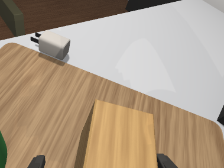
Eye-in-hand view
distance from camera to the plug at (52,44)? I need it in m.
Roughly 0.238 meters.
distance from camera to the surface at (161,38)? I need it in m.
Roughly 0.384 meters.
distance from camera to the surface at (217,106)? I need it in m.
Roughly 0.299 meters.
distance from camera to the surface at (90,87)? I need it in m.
Roughly 0.241 meters.
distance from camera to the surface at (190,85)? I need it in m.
Roughly 0.313 meters.
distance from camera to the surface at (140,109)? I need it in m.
Roughly 0.245 meters.
